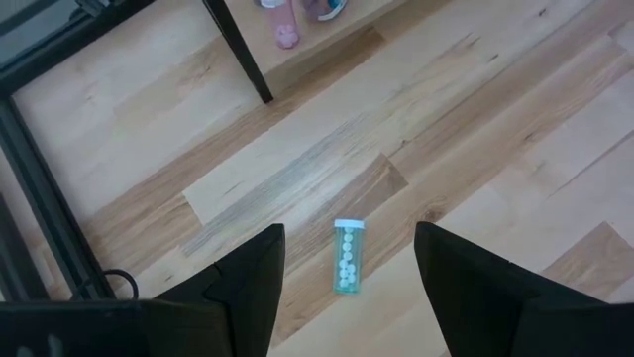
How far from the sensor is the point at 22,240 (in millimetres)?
324

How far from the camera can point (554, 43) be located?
0.333 meters

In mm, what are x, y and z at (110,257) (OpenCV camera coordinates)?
(-208, 75, 316)

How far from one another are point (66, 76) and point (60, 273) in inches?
8.85

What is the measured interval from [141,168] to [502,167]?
365 millimetres

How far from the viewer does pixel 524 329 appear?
0.057m

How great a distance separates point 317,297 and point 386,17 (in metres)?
0.305

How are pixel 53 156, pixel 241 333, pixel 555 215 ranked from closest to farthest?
1. pixel 241 333
2. pixel 555 215
3. pixel 53 156

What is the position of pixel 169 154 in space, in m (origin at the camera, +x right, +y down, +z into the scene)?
(-0.159, -0.029, 0.338)

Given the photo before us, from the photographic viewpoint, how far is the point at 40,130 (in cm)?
35.8

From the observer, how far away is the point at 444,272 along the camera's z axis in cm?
8.5

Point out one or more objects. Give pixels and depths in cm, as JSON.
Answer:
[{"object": "teal bottle", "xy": [346, 255], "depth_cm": 28.3}]

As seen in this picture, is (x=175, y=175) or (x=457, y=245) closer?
(x=457, y=245)

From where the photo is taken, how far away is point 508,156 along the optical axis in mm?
308

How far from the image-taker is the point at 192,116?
0.346m

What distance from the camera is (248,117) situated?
13.40 inches

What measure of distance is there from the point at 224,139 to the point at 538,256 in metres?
0.320
